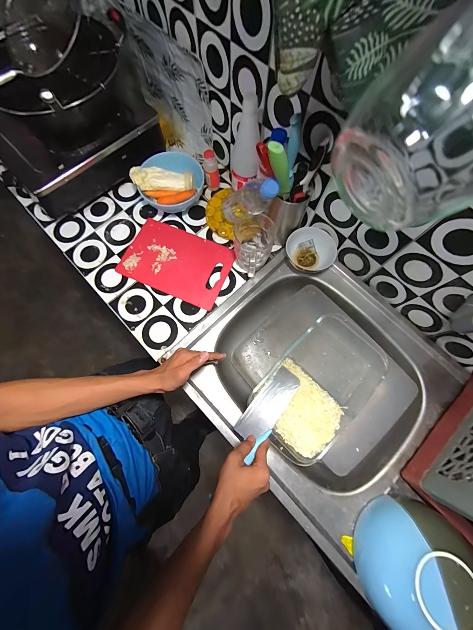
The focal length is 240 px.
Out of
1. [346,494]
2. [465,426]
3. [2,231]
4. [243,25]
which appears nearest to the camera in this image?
[243,25]

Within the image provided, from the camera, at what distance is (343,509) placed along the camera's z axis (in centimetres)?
47.8

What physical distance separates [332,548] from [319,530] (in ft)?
0.117

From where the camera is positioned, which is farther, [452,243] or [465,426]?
[465,426]

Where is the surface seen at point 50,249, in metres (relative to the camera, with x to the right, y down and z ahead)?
(-1.106, -0.390, 1.427)

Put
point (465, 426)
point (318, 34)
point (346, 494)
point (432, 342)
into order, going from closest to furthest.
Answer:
point (318, 34)
point (465, 426)
point (346, 494)
point (432, 342)

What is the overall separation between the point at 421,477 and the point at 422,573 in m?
0.134

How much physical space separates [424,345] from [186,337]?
554mm

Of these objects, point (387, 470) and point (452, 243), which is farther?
point (387, 470)

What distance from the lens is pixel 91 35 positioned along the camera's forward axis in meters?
0.488

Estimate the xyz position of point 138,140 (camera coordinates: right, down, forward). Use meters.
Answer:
(-0.248, -0.439, 0.604)

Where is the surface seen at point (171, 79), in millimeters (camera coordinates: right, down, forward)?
(-165, -598, 609)

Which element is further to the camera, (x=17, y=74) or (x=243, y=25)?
(x=17, y=74)

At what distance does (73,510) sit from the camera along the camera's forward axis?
0.879 feet

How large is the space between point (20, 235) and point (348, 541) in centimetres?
206.4

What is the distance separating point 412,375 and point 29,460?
2.299ft

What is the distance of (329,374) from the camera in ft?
1.682

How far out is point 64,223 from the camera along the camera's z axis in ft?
2.124

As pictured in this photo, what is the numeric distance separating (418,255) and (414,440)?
38.7cm

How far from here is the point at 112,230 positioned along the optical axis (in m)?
0.651

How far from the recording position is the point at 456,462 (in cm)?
40.9

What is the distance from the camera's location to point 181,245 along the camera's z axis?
0.630 meters

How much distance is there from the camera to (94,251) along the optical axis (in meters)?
0.636
